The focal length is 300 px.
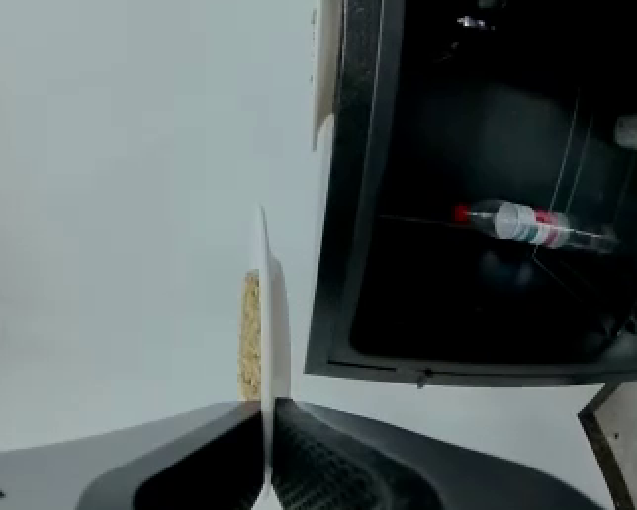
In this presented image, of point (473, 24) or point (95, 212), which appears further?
point (95, 212)

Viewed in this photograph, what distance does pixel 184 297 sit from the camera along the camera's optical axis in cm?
66.0

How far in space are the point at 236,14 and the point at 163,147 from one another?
269 mm

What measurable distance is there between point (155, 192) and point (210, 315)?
1.046ft

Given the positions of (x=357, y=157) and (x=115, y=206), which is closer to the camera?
(x=357, y=157)

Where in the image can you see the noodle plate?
(252, 327)

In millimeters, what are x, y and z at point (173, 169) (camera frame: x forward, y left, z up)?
(516, 275, 168)

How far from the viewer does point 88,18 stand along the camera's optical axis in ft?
1.182

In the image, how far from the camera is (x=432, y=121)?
1.461 feet

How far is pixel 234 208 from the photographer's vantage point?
0.558 metres

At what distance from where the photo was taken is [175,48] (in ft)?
1.345

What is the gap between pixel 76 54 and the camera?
39.0 centimetres

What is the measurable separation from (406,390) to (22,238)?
112.4 cm

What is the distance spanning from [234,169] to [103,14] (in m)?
0.387

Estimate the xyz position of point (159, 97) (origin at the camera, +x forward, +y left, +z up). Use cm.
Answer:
(45.0, 27.8, 28.7)

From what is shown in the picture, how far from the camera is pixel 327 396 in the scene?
0.750m

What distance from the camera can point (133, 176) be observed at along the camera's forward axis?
1.704 ft

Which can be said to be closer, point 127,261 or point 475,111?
point 475,111
